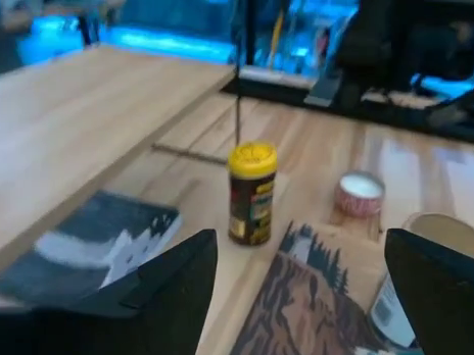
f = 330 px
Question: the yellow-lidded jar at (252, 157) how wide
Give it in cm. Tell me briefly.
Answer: About 4.1 centimeters across.

